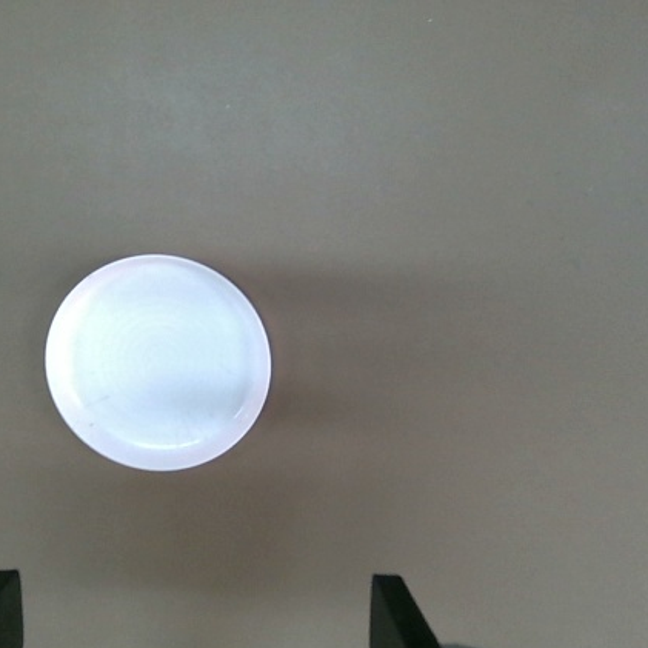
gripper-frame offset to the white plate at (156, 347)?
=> Left by 5.7 cm, up by 4.1 cm and forward by 34.6 cm
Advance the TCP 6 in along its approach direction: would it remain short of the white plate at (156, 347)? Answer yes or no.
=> Yes
